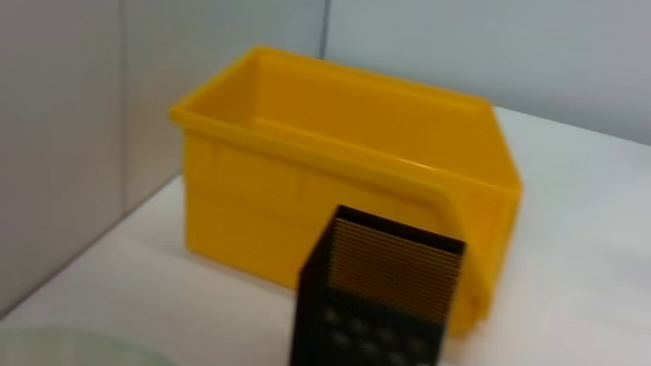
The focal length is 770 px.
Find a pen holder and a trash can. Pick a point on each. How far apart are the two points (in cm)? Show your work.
Pen holder: pixel (379, 313), depth ~ 36.7 cm
Trash can: pixel (345, 160), depth ~ 46.4 cm
Difference in the image plane ~ 6.3 cm
Depth difference = 46.4 - 36.7 = 9.7 cm
Straight-line distance = sqrt(difference in the image plane**2 + depth difference**2) = sqrt(6.3**2 + 9.7**2) = 11.6 cm
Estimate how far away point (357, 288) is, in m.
0.451
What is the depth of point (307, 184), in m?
0.486
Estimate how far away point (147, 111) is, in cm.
59.3
